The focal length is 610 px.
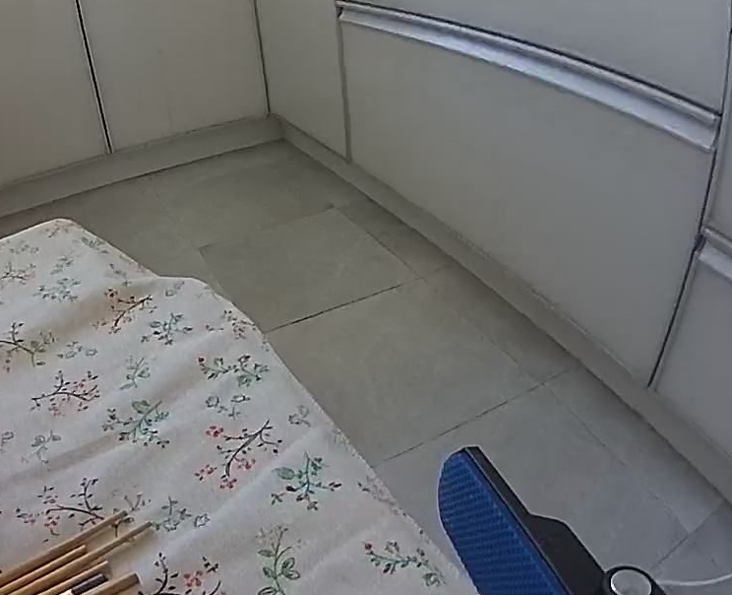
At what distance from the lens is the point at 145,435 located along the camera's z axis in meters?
0.386

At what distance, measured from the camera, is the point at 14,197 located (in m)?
1.209

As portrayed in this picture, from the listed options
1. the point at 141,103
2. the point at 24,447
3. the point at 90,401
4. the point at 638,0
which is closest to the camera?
the point at 24,447

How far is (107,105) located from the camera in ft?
4.018

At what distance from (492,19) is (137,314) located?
0.559 metres

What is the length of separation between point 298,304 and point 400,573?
0.680m

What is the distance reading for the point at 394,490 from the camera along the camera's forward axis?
673 millimetres

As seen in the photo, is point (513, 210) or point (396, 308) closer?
point (513, 210)

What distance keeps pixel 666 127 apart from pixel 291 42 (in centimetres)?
88.7

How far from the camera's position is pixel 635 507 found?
2.098ft

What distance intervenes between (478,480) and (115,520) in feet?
0.972

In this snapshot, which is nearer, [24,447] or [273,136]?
[24,447]

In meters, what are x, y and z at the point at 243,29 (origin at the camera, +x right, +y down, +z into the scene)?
(-0.259, -0.628, 1.304)

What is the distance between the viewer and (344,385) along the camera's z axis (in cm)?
81.3

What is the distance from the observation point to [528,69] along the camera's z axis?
687 mm

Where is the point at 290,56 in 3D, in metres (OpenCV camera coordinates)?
(-0.144, -0.522, 1.245)

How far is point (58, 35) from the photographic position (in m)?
1.083

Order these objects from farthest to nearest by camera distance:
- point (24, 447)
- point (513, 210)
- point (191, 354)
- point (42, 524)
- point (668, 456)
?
1. point (513, 210)
2. point (668, 456)
3. point (191, 354)
4. point (24, 447)
5. point (42, 524)

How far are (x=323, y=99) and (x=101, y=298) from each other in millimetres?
809

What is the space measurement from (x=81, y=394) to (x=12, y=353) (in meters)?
0.089

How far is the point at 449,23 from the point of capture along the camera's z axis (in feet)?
2.556

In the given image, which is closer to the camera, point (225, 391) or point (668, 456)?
point (225, 391)

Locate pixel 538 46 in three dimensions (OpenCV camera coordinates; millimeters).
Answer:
(219, -287, 659)
